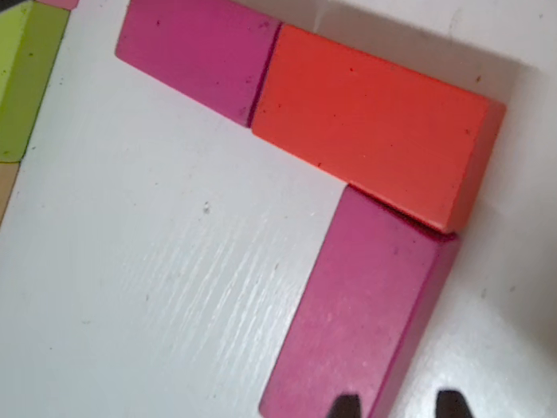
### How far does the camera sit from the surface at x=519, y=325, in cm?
12.1 cm.

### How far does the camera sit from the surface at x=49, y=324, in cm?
22.2 cm.

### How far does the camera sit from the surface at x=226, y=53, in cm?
14.8 cm.

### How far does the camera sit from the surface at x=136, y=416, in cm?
19.5 cm.

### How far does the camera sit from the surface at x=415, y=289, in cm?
12.0 cm.

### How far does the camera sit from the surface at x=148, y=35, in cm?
16.8 cm.

